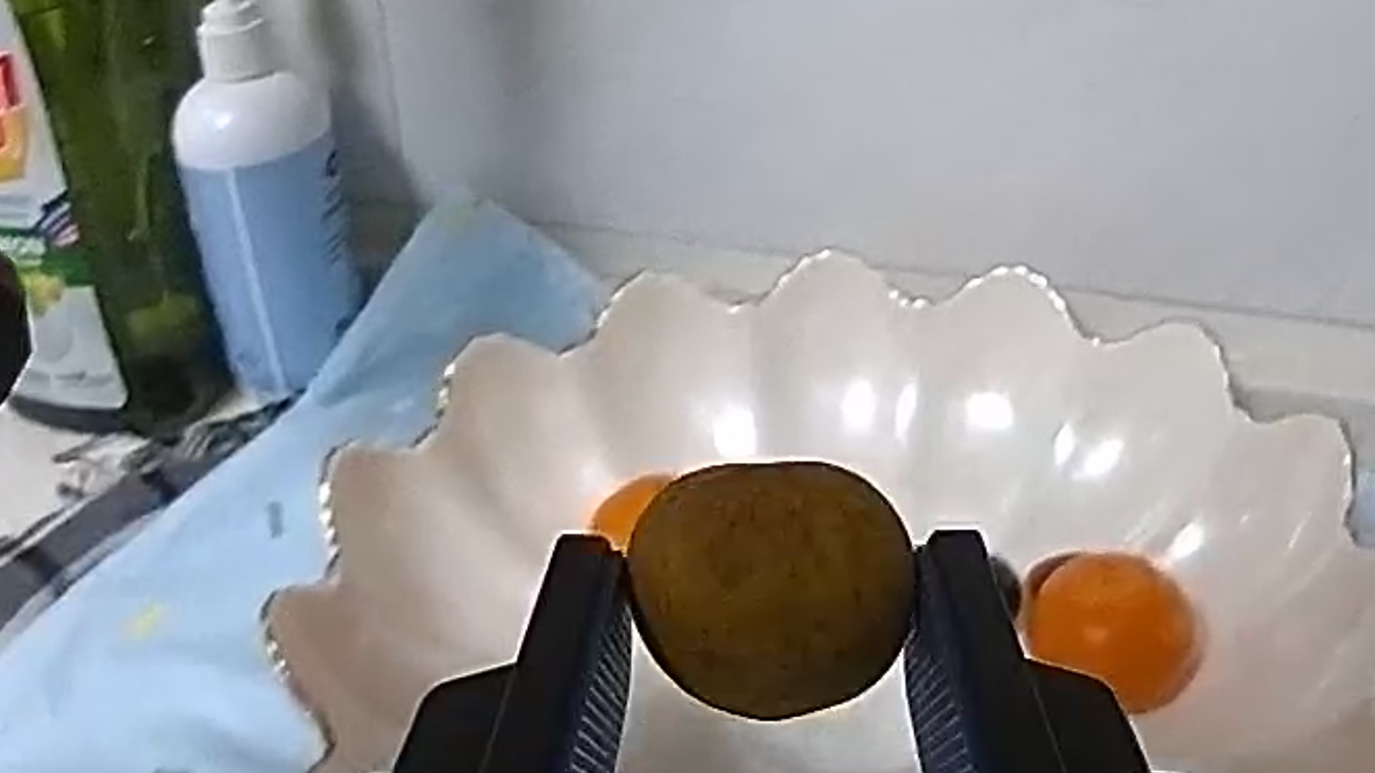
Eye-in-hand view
[INFO] the round brownish-green fruit at pixel column 765, row 570 aperture needed: 2.5 cm
[INFO] camera range to the round brownish-green fruit at pixel column 765, row 570: 11.0 cm
[INFO] distance camera to the orange at pixel column 1112, row 616: 31.5 cm
